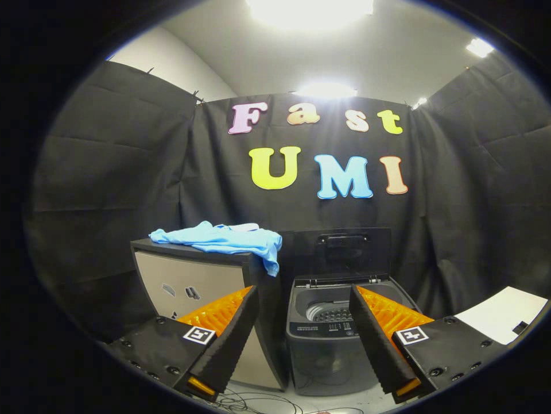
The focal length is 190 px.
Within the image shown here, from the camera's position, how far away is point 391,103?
3.703 feet

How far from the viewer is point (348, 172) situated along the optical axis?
1.04m

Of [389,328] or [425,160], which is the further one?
[425,160]

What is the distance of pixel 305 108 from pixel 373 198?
0.89m

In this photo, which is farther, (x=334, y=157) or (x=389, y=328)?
(x=334, y=157)

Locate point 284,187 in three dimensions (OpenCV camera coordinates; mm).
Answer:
(54, -130, 1106)

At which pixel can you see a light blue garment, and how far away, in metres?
(224, 238), 0.422 metres

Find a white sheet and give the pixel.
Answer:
(505, 319)

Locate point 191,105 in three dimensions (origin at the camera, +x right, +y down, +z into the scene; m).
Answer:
(-0.698, -0.895, 1.154)

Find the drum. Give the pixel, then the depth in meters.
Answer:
(333,313), 0.564 meters

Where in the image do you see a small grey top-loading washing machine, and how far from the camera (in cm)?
(327, 345), 32.7 cm

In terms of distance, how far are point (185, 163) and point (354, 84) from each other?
2.37 m

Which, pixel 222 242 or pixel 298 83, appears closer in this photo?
pixel 222 242

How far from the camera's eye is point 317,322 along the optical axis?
40.3 centimetres

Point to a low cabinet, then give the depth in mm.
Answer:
[189,284], 377 mm

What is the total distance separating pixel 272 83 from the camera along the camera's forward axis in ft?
6.51

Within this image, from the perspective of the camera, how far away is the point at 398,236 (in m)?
0.97

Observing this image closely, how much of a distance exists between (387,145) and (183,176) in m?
1.37

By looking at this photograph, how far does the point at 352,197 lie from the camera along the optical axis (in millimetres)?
1023

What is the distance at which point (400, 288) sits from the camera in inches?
18.89

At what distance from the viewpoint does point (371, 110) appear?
113.2 cm

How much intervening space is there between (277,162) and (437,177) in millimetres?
1051
